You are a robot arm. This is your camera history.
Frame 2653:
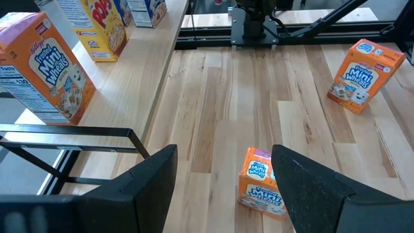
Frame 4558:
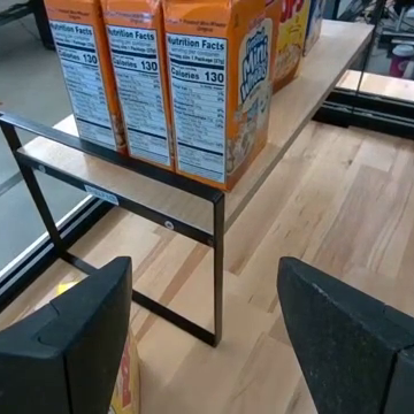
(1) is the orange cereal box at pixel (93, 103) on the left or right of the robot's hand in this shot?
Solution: left
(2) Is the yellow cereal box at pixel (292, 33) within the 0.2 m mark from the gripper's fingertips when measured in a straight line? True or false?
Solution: false
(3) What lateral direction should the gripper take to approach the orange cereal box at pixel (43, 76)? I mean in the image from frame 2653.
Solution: left
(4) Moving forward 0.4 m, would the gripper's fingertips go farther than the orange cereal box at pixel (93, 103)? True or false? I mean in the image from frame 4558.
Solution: true
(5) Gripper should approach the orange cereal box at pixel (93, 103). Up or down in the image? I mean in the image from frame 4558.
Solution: up
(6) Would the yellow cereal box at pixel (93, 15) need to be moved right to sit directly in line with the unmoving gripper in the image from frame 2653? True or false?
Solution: true
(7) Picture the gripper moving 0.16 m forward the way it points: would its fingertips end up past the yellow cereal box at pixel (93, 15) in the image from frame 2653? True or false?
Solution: false
